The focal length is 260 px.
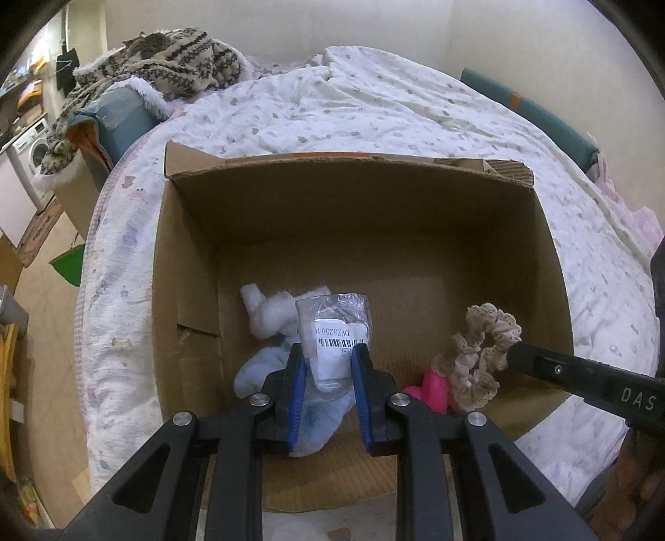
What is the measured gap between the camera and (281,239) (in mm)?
220

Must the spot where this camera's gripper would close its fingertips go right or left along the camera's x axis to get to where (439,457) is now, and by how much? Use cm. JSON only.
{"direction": "right", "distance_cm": 3.0}

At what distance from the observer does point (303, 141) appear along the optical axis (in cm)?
45.7

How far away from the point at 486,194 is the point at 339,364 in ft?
0.577

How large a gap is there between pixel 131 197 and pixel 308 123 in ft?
1.442

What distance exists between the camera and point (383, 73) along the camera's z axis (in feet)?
2.806

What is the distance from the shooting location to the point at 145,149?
0.971ft

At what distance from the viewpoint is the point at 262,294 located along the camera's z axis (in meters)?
0.212

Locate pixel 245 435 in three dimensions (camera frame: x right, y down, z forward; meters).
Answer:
(-0.024, 0.044, 0.062)

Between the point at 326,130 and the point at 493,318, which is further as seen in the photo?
the point at 326,130

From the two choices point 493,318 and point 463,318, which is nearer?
point 493,318

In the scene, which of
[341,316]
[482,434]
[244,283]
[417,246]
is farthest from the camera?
[417,246]

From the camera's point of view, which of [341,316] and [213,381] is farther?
[213,381]

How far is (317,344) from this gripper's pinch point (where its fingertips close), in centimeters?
1.1

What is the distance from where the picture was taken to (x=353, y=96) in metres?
0.644

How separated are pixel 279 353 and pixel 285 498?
0.096 meters

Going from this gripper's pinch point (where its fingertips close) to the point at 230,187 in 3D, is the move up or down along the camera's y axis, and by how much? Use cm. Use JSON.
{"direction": "up", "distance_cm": 9.2}

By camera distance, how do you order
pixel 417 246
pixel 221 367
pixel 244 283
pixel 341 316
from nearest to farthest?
1. pixel 341 316
2. pixel 221 367
3. pixel 244 283
4. pixel 417 246

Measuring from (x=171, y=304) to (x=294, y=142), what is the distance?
1.448ft

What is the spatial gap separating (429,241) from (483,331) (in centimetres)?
11.8

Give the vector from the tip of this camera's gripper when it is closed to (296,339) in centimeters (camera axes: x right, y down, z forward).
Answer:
(-2.4, 0.8, 5.9)

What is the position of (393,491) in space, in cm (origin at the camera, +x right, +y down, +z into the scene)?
(3.2, 10.5, 9.4)

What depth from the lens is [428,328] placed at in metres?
0.222

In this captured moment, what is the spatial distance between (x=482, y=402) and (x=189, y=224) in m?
0.247

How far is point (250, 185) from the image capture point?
0.142 meters

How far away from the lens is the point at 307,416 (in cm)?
13.3

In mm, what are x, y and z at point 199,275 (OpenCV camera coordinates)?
(-93, -6, 167)
